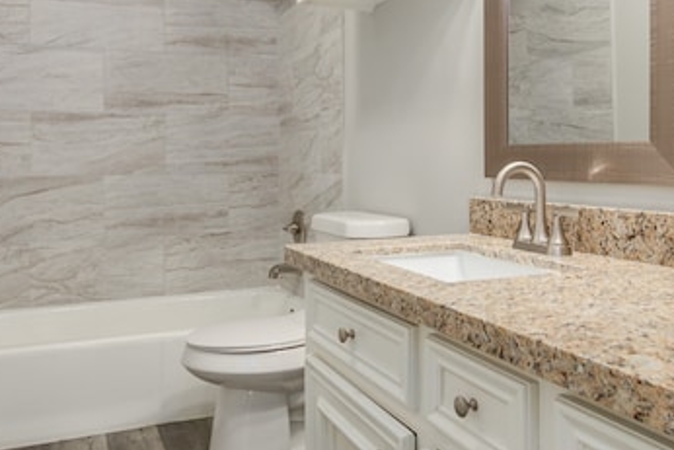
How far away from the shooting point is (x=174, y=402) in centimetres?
267

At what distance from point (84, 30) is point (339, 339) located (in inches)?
99.3

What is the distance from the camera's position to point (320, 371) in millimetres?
1486

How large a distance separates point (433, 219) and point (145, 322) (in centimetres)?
177

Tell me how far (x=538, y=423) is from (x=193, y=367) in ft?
4.98

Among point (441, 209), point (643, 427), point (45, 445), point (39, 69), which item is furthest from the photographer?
point (39, 69)

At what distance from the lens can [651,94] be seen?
1295mm

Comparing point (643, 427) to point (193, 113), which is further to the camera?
point (193, 113)

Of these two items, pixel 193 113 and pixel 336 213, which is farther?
pixel 193 113

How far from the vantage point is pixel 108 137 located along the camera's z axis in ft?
10.7

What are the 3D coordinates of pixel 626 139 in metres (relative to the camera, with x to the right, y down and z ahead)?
(0.61, -0.18, 1.37)

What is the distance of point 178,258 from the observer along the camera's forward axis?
345 cm

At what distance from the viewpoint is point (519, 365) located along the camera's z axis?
790 mm

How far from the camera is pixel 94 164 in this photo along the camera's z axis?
325cm

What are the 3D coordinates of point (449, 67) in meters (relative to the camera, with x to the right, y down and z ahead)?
(0.34, -0.48, 1.95)

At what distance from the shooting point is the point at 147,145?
3350mm

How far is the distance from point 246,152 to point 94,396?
153cm

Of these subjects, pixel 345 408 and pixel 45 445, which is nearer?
pixel 345 408

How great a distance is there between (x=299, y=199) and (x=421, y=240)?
67.0 inches

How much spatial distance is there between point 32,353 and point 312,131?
1.52 m

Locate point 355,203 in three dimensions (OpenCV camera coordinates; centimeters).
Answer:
(7, -9, 263)

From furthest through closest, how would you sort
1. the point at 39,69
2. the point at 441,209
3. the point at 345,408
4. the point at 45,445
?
the point at 39,69 → the point at 45,445 → the point at 441,209 → the point at 345,408

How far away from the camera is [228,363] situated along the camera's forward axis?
2.09m
